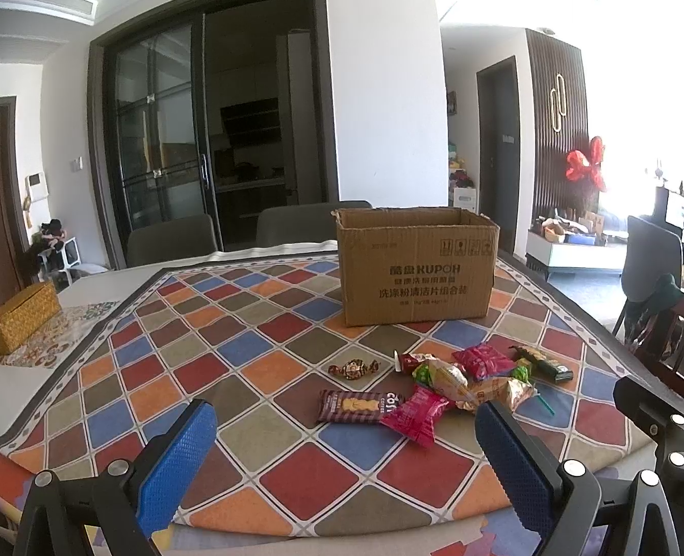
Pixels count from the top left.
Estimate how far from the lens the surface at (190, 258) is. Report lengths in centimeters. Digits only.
92.6
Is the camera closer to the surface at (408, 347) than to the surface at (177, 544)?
No
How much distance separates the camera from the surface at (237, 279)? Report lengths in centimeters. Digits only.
70.0
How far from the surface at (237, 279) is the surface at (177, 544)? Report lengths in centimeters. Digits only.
59.2
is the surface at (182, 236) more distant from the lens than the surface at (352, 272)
Yes
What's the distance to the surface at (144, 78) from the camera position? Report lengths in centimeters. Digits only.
137.3
